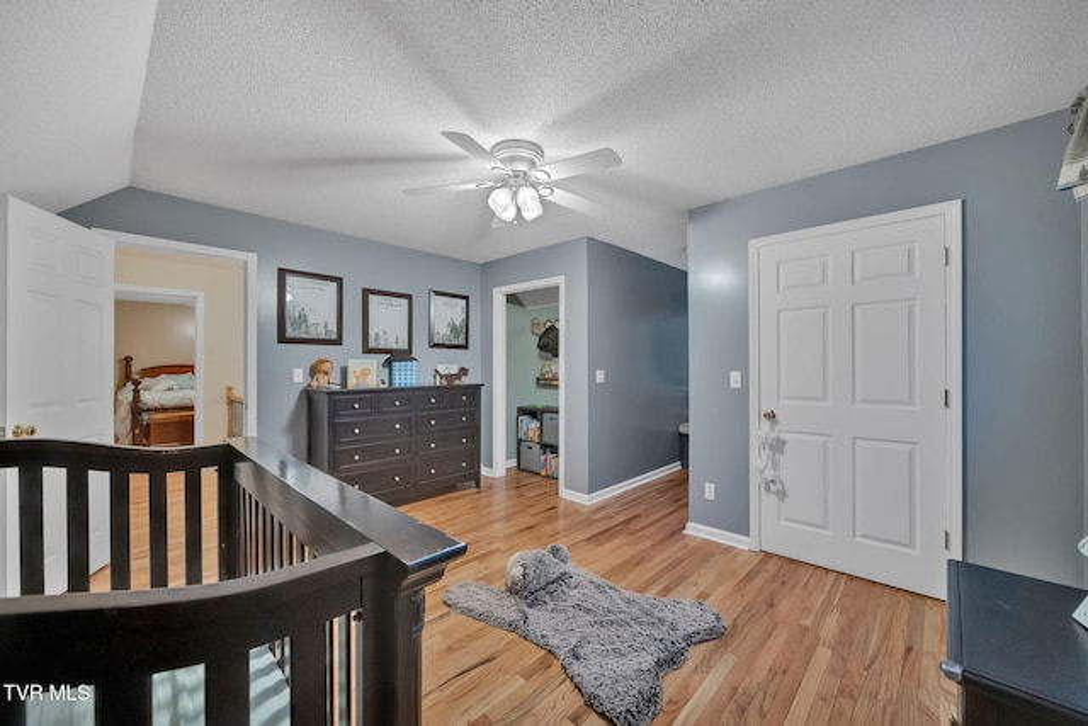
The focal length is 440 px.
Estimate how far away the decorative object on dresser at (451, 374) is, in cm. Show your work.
Edges: (434, 374), (469, 374)
Real span ≈ 35.1 cm
Span in pixels = 469 − 434 = 35 px
Depth = focal length × real span / span in pixels = 440 × 35.1 / 35 = 441.3 cm
